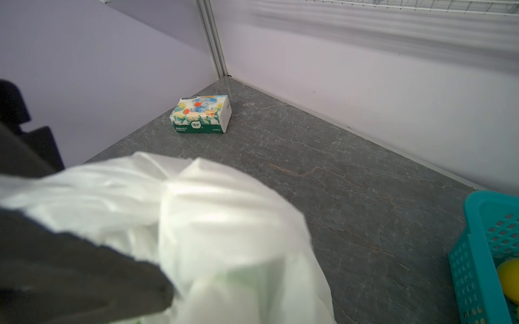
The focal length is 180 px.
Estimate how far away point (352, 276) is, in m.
0.272
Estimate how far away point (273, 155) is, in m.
0.431
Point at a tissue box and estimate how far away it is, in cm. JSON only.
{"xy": [200, 114], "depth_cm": 46.6}
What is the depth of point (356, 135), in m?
0.436
